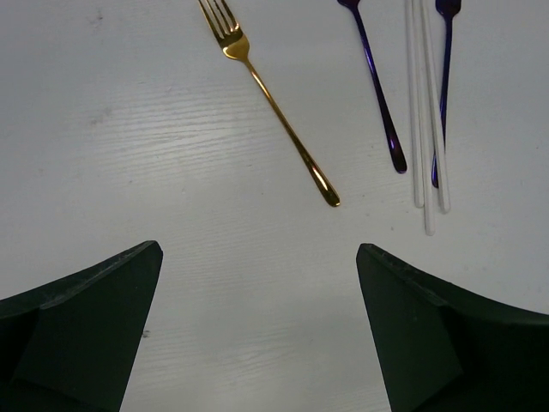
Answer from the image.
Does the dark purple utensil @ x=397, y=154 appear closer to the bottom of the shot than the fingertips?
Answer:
no
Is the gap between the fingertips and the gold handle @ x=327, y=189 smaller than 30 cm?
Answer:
yes
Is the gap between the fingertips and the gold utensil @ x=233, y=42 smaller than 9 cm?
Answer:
no
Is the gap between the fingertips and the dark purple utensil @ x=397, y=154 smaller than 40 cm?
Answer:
yes
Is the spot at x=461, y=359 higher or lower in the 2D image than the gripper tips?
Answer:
lower
